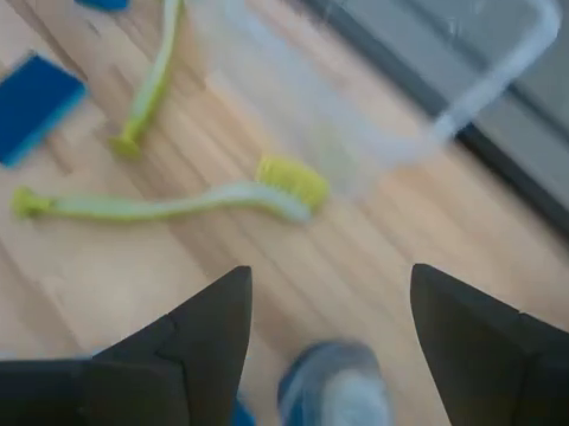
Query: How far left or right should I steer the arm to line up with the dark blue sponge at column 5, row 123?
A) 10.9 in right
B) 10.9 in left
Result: B) 10.9 in left
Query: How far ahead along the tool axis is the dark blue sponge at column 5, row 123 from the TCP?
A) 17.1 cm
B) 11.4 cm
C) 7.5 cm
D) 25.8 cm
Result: D) 25.8 cm
